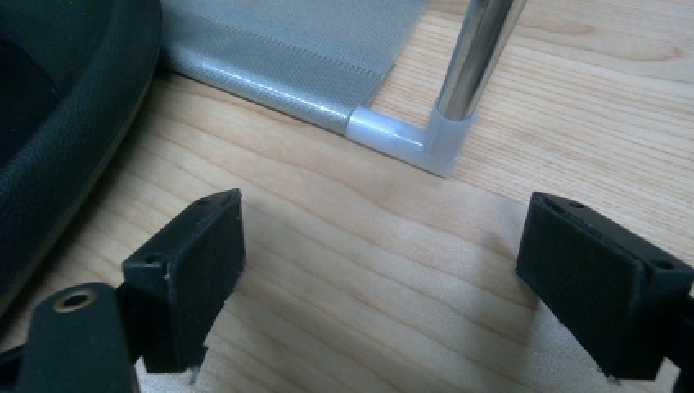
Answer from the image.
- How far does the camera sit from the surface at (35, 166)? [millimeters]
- 86 millimeters
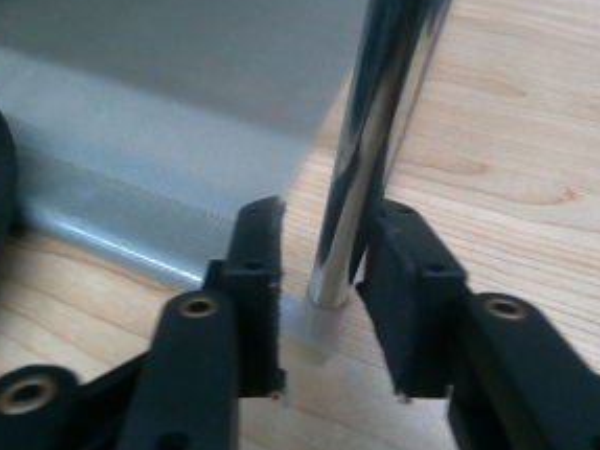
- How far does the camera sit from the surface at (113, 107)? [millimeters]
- 185 millimeters
